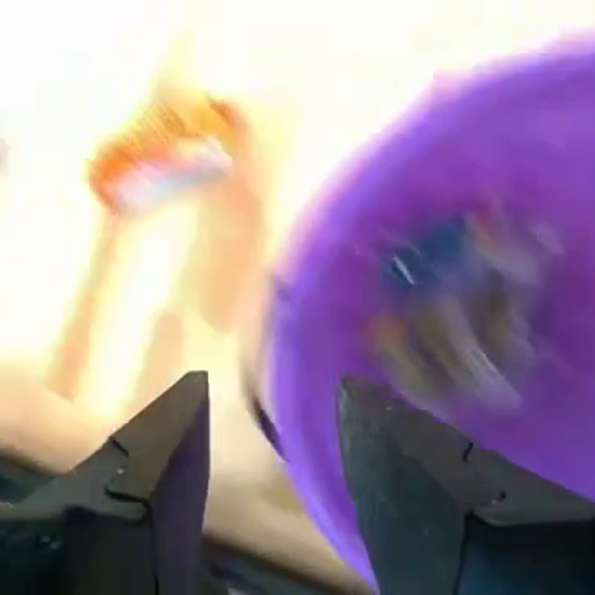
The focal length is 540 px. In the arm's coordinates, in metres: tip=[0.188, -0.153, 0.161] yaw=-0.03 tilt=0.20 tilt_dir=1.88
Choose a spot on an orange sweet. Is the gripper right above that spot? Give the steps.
Orange sweet: pixel (164, 152)
Going straight down, the gripper lands at: (273, 354)
Offset right in the picture ≈ -0.051 m
Offset up in the picture ≈ 0.067 m
Picture right, in the arm's axes = (cos(yaw), sin(yaw)) = (cos(-0.03), sin(-0.03)) = (1.000, -0.030)
Picture up, in the arm's axes = (-sin(yaw), cos(yaw)) = (0.030, 1.000)
Move = offset right * picture right + offset up * picture up = -0.051 * (1.000, -0.030) + 0.067 * (0.030, 1.000) = (-0.049, 0.069) m
New position = tip + move = (0.188, -0.153) + (-0.049, 0.069) = (0.139, -0.084) m
Length of the move = sqrt((-0.049)^2 + 0.069^2) = 0.085 m
Lined up (within 0.02 m)? 0.085 >= 0.02, so no
